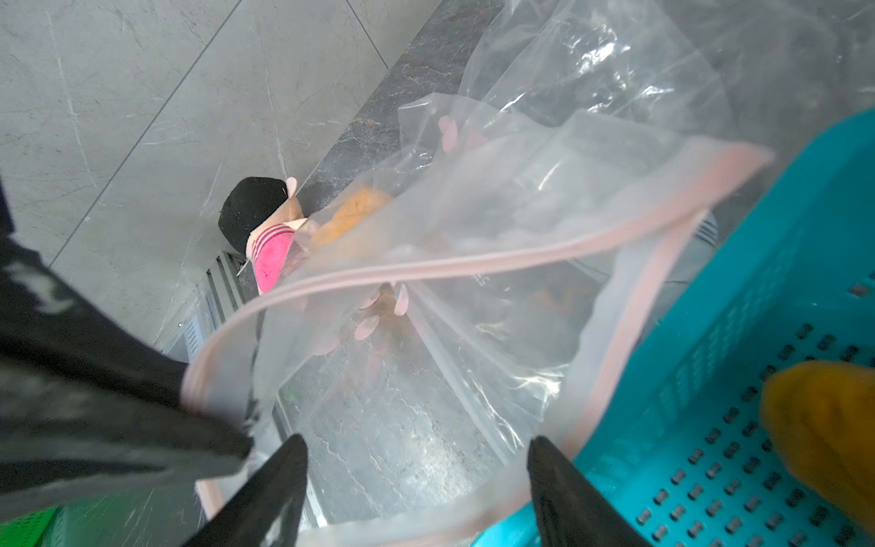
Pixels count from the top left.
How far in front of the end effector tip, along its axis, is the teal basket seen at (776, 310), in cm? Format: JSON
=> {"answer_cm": 9.0}
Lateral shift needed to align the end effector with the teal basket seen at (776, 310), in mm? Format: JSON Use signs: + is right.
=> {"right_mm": 206}
